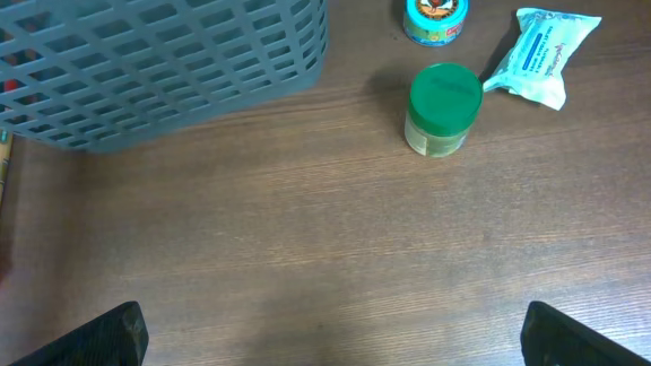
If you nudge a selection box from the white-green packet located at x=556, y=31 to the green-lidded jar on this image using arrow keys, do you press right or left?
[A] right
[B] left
B
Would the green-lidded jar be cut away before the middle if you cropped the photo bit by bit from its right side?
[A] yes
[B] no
A
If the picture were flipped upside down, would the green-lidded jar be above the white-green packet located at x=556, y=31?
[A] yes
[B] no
A
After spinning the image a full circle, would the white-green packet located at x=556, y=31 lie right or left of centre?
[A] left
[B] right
B
